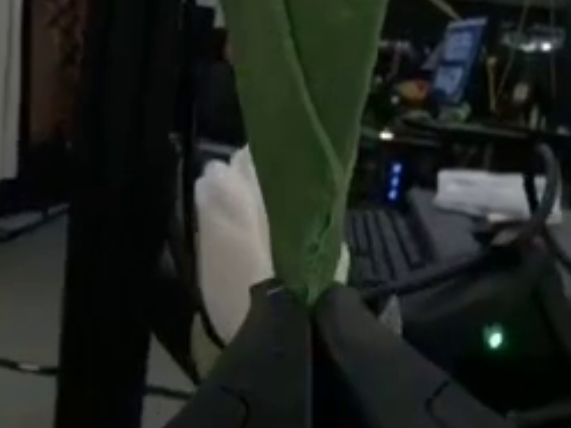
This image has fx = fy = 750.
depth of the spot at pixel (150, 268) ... 33.3 cm
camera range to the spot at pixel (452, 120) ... 358.4 cm
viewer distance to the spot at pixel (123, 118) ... 31.5 cm
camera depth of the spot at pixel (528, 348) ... 32.5 cm
